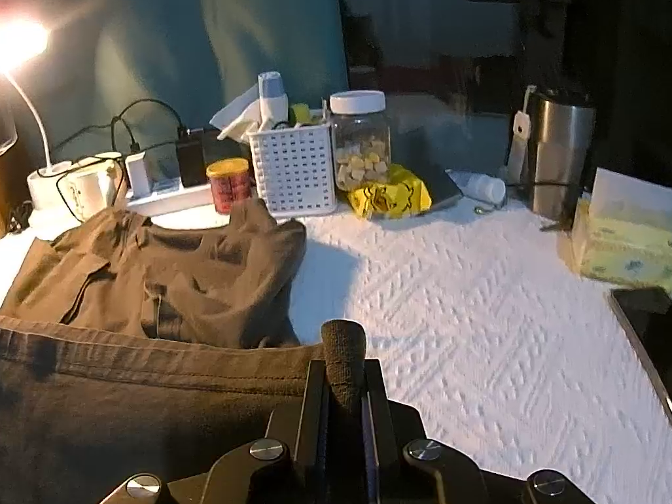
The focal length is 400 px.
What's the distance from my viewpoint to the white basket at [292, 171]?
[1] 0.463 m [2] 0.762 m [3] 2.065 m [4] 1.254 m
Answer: 1
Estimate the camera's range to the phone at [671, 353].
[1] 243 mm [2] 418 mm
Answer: 1
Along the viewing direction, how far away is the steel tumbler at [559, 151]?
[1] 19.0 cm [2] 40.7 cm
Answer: 2
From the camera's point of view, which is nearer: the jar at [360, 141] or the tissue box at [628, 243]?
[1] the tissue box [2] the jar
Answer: 1
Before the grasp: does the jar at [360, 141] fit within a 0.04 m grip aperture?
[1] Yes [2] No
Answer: 2
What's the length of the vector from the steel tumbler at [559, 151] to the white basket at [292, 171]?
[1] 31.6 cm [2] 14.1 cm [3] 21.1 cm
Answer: 1
